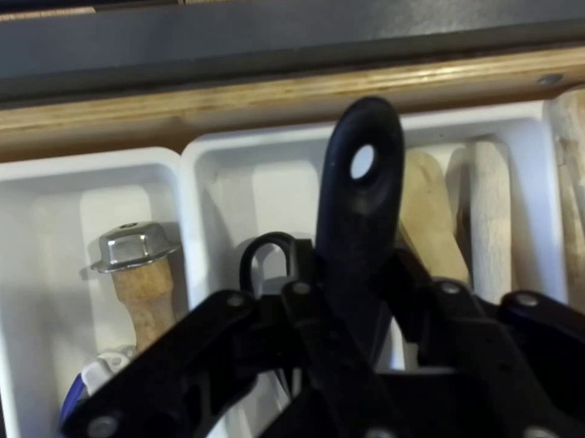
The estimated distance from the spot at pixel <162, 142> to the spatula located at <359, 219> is 4.5 in.
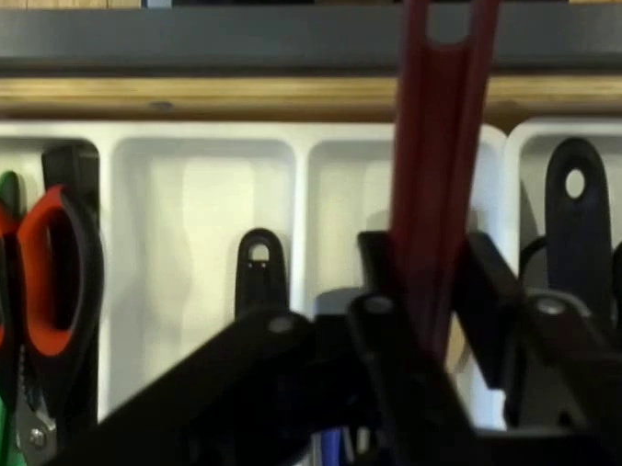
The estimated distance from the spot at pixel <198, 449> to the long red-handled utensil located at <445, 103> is 3.2 in.
